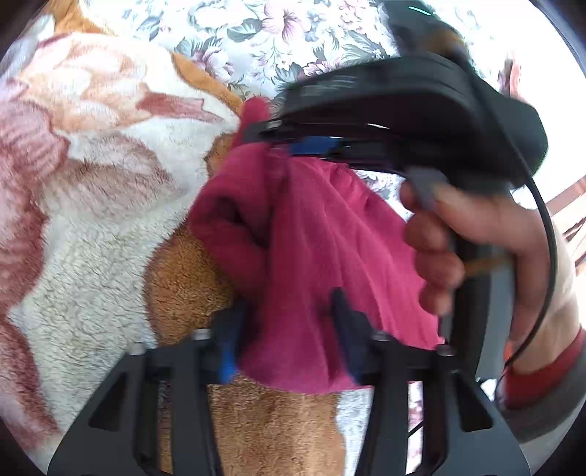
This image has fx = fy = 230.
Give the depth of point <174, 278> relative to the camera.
approximately 10.1 cm
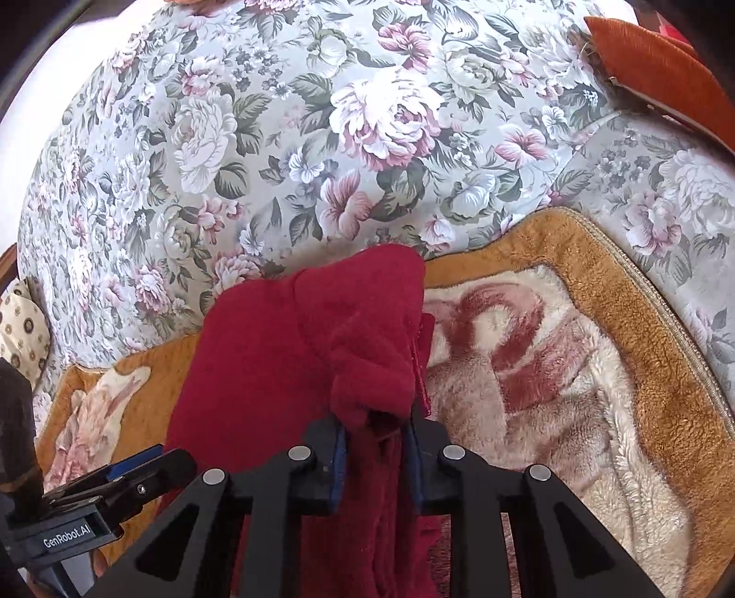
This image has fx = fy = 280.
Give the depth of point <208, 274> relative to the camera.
approximately 30.7 cm
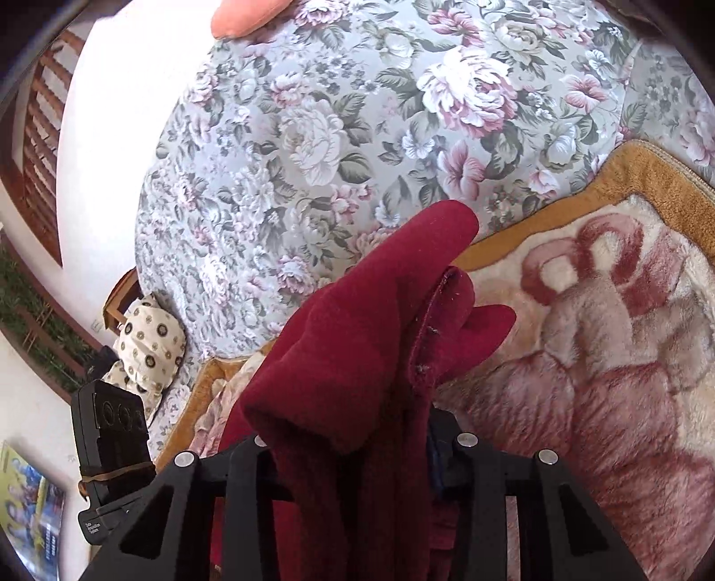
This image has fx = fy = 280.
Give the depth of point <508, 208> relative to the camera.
approximately 27.3 cm
